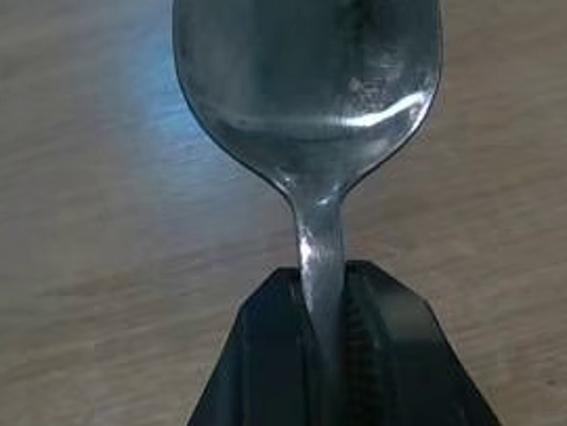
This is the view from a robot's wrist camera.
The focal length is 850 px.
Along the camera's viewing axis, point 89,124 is 334 mm out.
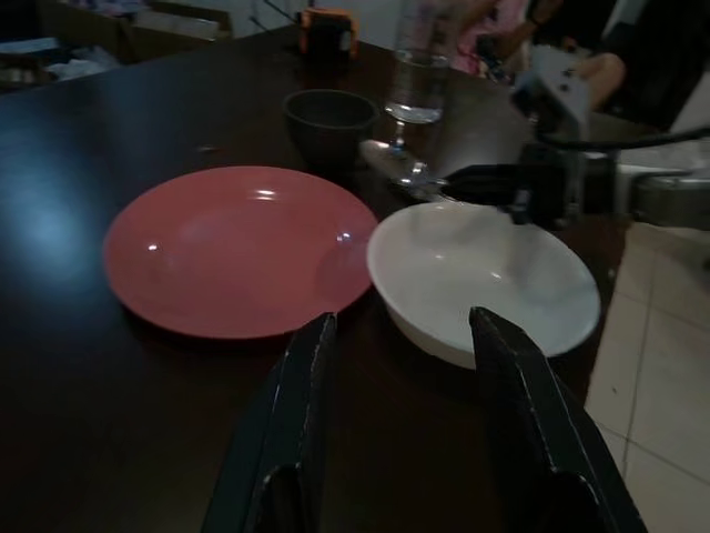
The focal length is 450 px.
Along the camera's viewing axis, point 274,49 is 821 mm out.
